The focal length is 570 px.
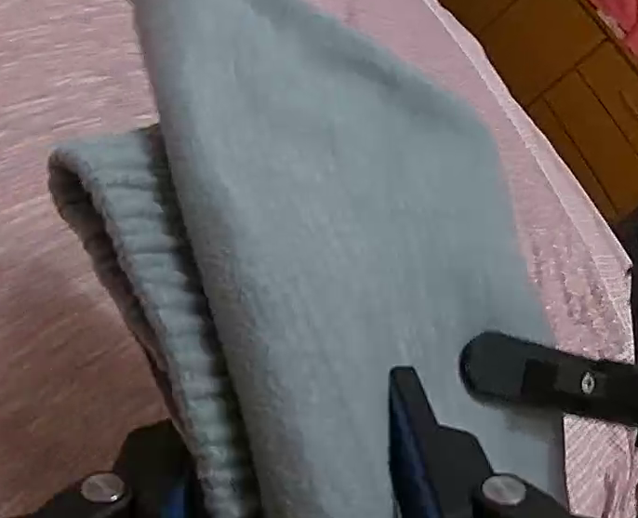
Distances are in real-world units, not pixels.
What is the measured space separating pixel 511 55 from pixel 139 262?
2281mm

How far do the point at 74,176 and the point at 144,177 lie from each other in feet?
0.045

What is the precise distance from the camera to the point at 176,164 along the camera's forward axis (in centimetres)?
9.7

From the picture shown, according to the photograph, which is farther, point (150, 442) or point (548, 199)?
point (548, 199)

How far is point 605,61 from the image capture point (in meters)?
1.871

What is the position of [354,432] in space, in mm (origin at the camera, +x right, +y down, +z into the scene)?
(6, 30, 96)

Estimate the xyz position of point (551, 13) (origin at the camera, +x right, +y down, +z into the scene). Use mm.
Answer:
(930, -958, 1982)

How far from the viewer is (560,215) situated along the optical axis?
31.14 inches

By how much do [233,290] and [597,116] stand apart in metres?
2.156

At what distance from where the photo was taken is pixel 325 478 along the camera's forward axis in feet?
0.287

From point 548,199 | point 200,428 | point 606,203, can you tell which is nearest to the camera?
point 200,428

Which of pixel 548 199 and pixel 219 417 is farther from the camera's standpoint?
pixel 548 199

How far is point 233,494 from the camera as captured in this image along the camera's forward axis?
0.284ft

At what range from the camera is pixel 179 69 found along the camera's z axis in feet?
0.340

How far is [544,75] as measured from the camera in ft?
6.574

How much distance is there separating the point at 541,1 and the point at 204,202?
234.4 cm

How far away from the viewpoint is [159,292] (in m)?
0.091

